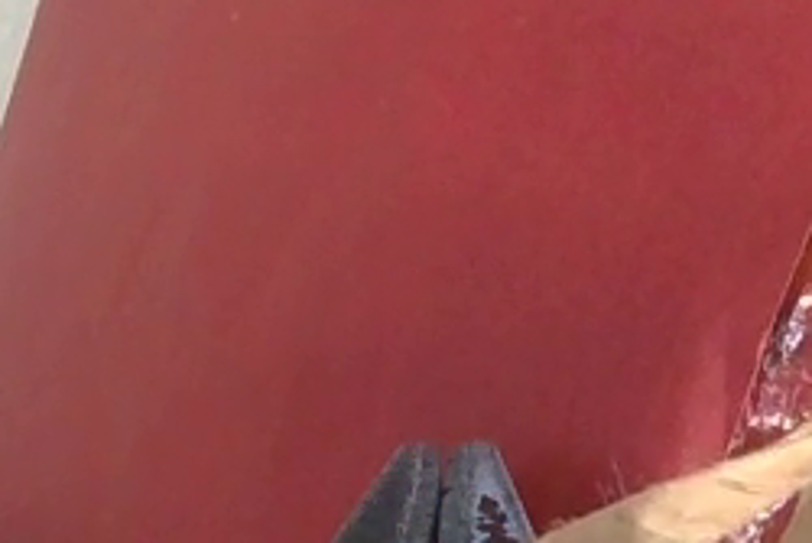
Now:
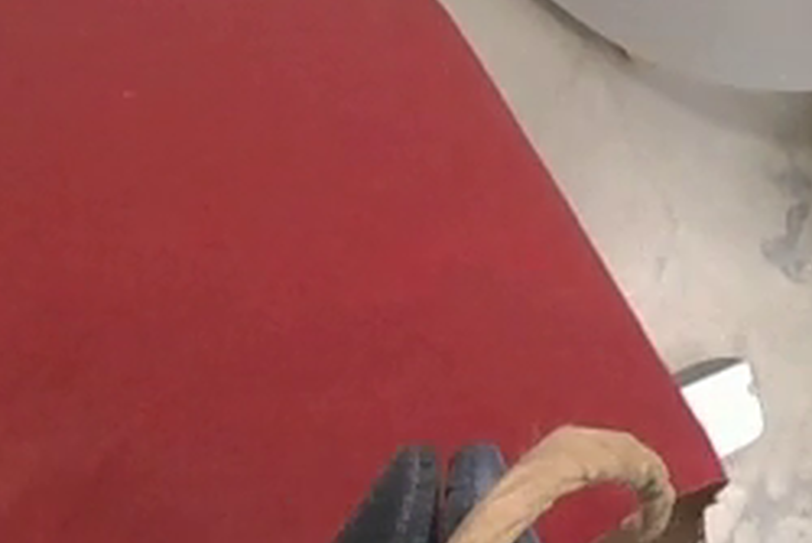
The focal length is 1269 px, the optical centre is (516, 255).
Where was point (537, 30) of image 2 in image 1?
out of view
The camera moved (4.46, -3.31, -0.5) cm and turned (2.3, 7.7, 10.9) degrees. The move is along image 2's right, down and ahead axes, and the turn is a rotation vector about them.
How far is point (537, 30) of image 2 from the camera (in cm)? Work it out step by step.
In image 1: out of view, so can't triangulate
Estimated depth: about 55.9 cm
